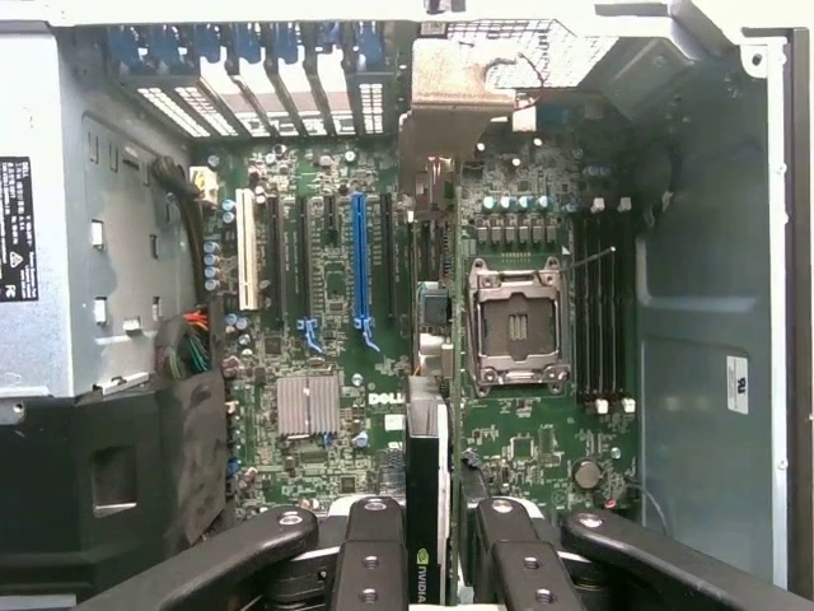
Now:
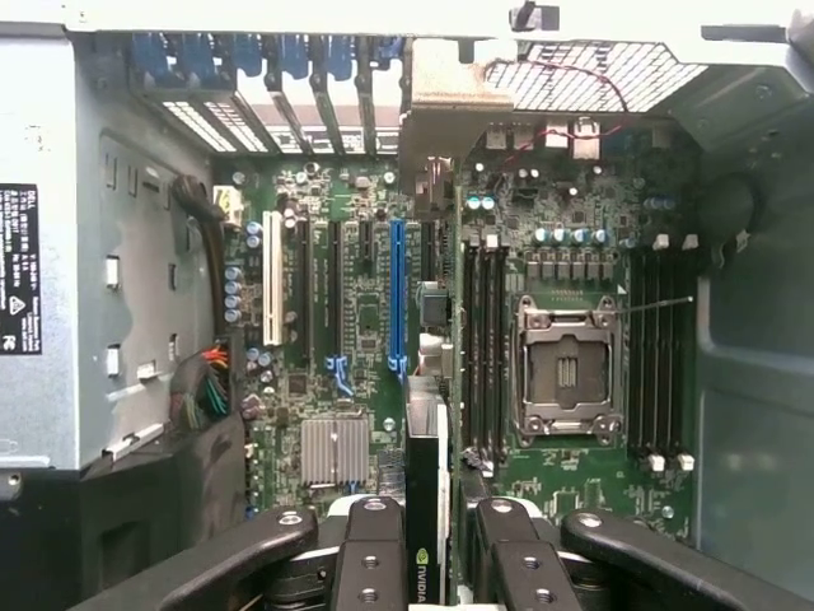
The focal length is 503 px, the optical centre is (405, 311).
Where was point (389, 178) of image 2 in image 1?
[350, 157]
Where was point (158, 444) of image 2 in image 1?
[143, 387]
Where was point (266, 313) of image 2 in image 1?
[241, 281]
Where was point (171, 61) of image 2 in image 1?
[142, 52]
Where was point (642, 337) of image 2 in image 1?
[586, 294]
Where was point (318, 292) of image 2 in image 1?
[289, 261]
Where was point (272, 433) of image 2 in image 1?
[251, 391]
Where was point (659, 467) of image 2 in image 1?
[603, 410]
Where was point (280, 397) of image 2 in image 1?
[258, 358]
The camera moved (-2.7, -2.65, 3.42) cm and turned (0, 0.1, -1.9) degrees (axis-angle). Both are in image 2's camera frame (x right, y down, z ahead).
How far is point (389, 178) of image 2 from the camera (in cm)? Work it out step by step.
In image 1: (350, 157)
Lens distortion: small
Without the rotation = (350, 157) rotated by (0, -0.1, 1.9) degrees = (354, 155)
Parallax in x = 354 - 389 = -35 px
Pixels from centre = 354 - 405 = -51 px
Depth = (focal length × move right - pixels from centre × move ahead) / parallax = (503 × (-2.7) - (-51) × 3.42) / (-35) = (-1358.1 - (-174.42)) / (-35) = -1183.68 / (-35) = 33.8 cm
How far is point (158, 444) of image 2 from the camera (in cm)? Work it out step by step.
In image 1: (143, 387)
Lens distortion: small
Without the rotation = (143, 387) rotated by (0, -0.1, 1.9) degrees = (140, 378)
Parallax in y = 378 - 444 = -66 px
Pixels from centre = 378 - 311 = 67 px
Depth = (focal length × move down - pixels from centre × move ahead) / parallax = (503 × (-2.65) - 67 × 3.42) / (-66) = (-1332.95 - 229.14) / (-66) = -1562.09 / (-66) = 23.7 cm
